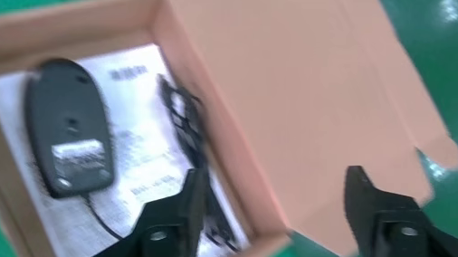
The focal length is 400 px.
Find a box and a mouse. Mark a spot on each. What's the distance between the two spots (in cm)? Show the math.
Box: at (269, 27), depth ≈ 37.0 cm
Mouse: at (66, 116), depth ≈ 29.5 cm
Difference across the image ≈ 18.2 cm
Depth difference = 37.0 - 29.5 = 7.5 cm
Straight-line distance = √(difference across the image² + depth difference²) = √(18.2² + 7.5²) = 19.7 cm
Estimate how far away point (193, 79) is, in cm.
35.5
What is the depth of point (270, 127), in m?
0.35
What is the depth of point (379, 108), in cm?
40.2
